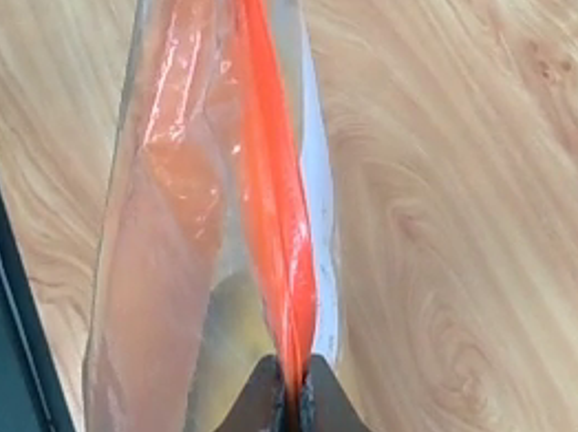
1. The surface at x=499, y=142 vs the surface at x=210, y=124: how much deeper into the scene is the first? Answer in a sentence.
It's 0.243 m farther away.
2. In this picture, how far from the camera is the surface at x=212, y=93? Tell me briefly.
0.165 m or so.
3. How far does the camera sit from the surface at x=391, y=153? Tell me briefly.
Roughly 0.410 m from the viewpoint.
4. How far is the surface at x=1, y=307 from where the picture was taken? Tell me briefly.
0.392 m, roughly.
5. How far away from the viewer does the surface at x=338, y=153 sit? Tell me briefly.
Looks like 0.411 m.
